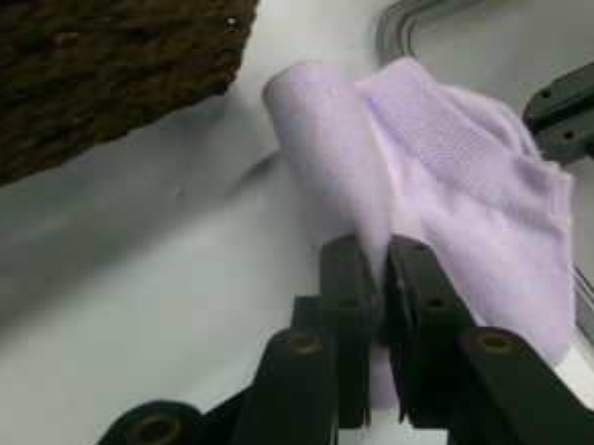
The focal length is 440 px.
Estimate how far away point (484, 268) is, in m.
0.101
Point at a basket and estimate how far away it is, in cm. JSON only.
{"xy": [33, 78], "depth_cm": 8.5}
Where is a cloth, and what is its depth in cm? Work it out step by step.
Location: (411, 154)
Opposite edges: (268, 109), (569, 256)
Apparent size = sqrt((569 - 268)**2 + (256 - 109)**2) = 335 px
True size ~ 7.9 cm
Depth = focal length * true size / apparent size = 440 * 7.9 / 335 = 10.4 cm
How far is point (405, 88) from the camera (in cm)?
10.9
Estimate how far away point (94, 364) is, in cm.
10.4
